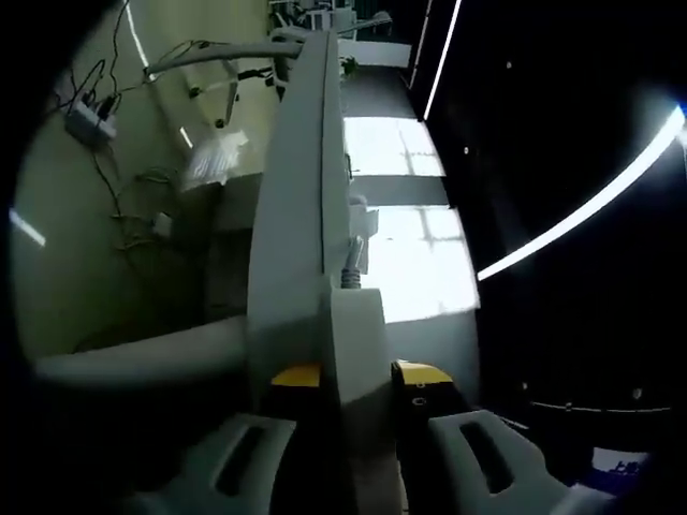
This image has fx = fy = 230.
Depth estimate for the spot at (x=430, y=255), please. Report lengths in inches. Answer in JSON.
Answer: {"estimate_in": 116.5}
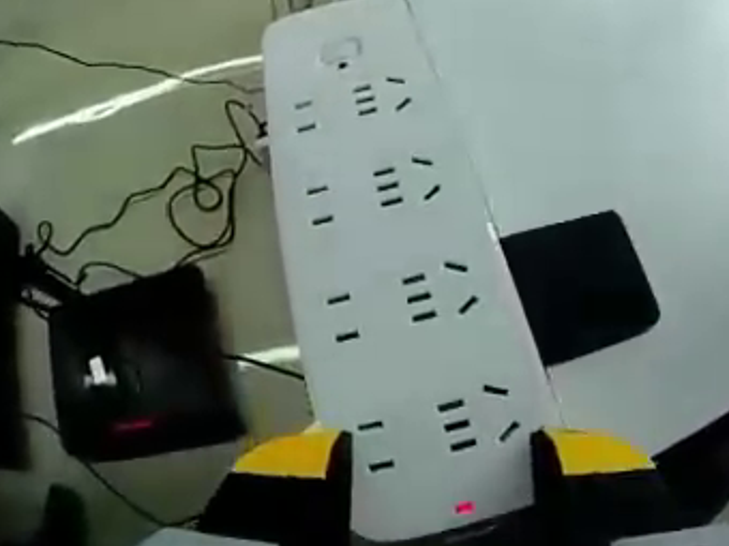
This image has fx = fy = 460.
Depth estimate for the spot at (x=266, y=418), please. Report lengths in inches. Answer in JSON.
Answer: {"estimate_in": 34.6}
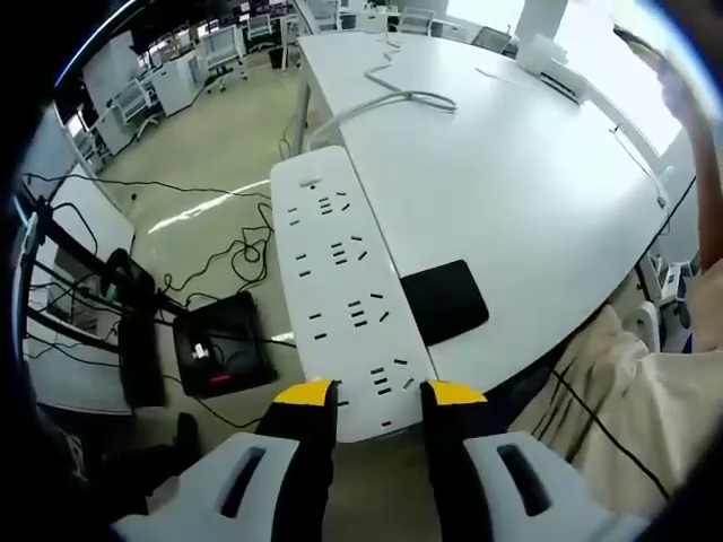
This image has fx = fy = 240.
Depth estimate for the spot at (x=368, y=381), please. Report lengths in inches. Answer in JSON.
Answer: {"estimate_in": 4.9}
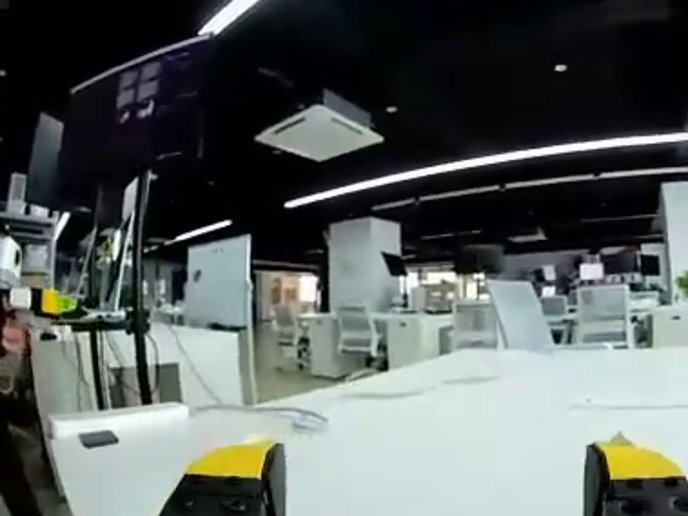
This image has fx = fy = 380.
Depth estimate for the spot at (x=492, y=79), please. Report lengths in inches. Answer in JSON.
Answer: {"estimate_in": 110.6}
